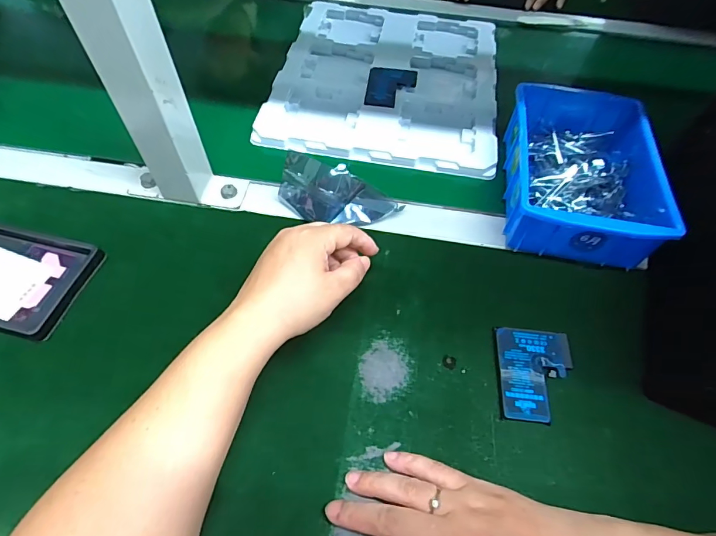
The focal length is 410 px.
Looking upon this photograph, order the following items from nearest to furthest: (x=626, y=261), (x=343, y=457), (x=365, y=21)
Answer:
(x=343, y=457) < (x=626, y=261) < (x=365, y=21)

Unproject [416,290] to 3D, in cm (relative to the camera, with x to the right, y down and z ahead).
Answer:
(5.4, 2.1, 38.0)

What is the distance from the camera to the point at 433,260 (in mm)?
409

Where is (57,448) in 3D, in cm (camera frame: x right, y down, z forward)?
(-21.5, 12.9, 29.7)

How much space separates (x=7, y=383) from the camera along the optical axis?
1.049 feet

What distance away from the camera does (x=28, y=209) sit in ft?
1.368

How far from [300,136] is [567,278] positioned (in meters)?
0.322

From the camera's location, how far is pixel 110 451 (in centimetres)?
23.2

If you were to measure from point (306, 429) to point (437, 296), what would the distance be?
0.162m

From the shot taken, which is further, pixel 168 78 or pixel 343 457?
pixel 168 78

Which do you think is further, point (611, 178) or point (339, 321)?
point (611, 178)

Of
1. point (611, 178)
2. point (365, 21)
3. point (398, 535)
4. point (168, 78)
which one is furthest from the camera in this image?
point (365, 21)

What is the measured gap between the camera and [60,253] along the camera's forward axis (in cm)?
38.4

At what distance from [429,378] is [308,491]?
0.122 metres

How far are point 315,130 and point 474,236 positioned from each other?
0.220 metres

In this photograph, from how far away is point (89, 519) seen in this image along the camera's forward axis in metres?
0.211

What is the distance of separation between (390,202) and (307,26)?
358 mm

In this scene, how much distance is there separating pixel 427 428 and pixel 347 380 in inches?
2.74

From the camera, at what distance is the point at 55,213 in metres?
0.415

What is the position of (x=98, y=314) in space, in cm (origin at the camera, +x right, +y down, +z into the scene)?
(-22.4, 4.0, 35.9)

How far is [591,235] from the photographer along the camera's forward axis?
1.206ft

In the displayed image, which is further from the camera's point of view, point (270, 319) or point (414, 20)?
point (414, 20)

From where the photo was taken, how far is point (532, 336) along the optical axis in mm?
349
